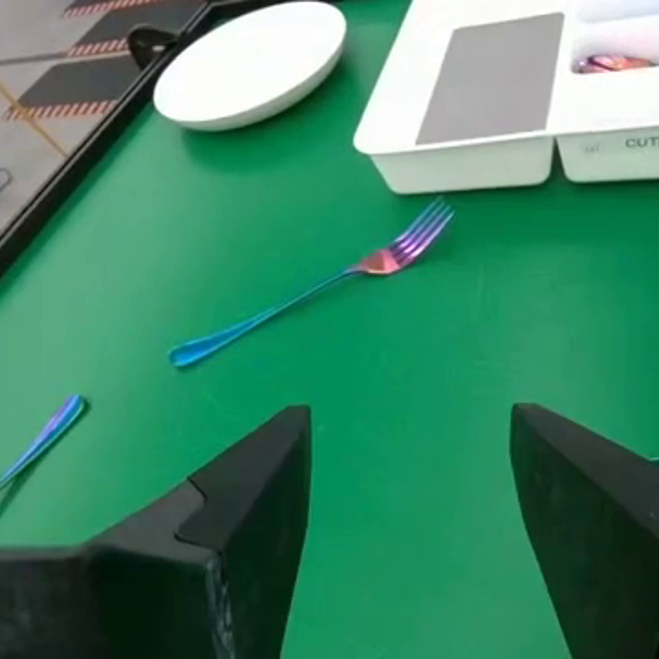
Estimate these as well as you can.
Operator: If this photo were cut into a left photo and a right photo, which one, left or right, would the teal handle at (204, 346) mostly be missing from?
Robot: Right
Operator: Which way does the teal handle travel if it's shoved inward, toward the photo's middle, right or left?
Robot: Right
